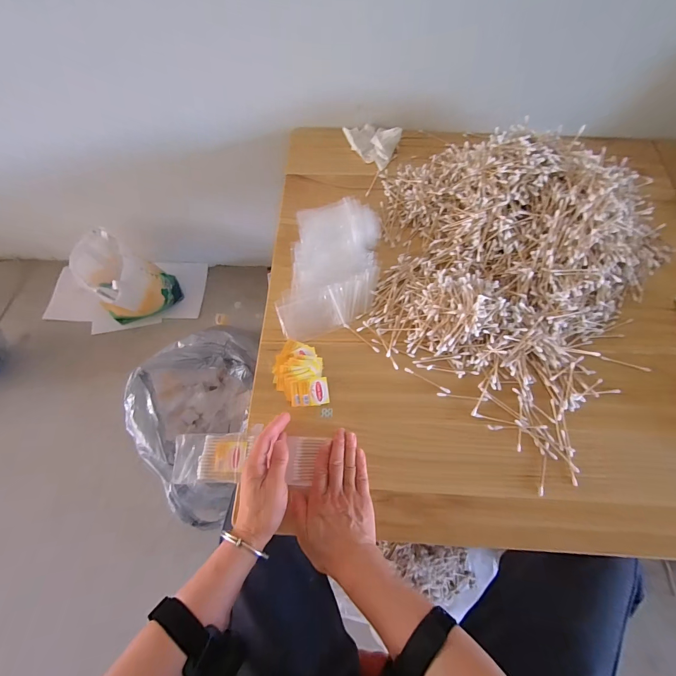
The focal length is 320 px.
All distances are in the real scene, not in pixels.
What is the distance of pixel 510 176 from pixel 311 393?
1.621 feet

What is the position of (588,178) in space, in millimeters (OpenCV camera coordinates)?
(414, -264, 528)

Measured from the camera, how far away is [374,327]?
0.542 metres

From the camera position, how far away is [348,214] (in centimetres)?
60.1

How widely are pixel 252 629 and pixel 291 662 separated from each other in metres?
0.056

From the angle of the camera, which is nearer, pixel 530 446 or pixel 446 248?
pixel 530 446

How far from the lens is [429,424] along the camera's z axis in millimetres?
486

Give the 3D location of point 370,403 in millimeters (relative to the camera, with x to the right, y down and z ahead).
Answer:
(51, 102, 500)

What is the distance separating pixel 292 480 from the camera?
1.483ft

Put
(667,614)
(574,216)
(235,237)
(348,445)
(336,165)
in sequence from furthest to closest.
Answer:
(235,237) → (667,614) → (336,165) → (574,216) → (348,445)

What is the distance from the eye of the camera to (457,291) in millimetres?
521

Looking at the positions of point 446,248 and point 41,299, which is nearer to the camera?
point 446,248

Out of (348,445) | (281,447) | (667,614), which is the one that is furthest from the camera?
(667,614)

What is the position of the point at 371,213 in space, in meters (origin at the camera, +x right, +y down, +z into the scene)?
(0.065, -0.241, 0.616)

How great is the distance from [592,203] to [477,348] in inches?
11.71

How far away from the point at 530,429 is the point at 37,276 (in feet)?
8.969

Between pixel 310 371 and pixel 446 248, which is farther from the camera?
pixel 446 248

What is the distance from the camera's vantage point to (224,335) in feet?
3.670

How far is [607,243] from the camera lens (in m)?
0.539

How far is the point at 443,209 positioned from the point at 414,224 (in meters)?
0.059

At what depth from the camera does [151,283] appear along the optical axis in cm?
124.2

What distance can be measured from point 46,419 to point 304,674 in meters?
2.083

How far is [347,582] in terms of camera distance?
35.8 cm
